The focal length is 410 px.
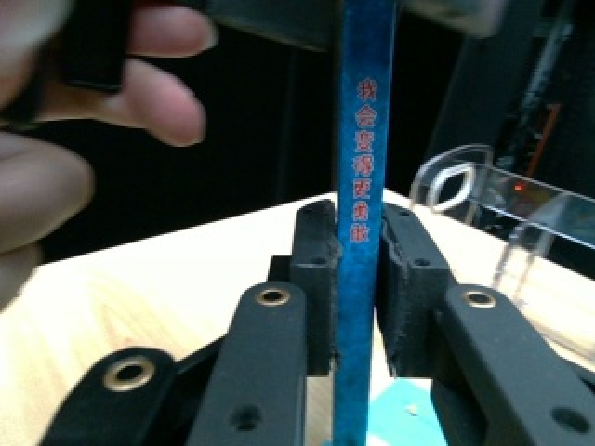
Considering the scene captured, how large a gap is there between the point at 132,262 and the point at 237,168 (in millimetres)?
942

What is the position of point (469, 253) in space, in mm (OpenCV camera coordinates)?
(212, 38, 486)

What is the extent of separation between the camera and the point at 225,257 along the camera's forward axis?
43.1cm

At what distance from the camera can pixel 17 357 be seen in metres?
0.288

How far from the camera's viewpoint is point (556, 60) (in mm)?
1659

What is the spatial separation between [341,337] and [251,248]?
365 millimetres

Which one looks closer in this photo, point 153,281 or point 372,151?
point 372,151

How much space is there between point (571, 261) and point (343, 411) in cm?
192.2

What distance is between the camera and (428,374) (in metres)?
0.080

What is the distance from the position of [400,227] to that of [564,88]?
2.008 m

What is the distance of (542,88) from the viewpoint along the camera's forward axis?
67.74 inches

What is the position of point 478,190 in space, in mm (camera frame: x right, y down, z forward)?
(178, -32, 386)

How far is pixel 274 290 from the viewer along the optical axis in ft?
0.236

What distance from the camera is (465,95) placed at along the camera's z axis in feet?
4.640

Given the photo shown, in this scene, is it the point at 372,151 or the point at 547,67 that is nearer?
the point at 372,151

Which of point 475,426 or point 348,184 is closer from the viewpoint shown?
point 475,426

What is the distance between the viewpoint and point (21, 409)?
0.831 feet

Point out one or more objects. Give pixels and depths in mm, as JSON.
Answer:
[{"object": "thin blue book", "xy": [359, 168], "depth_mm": 80}]
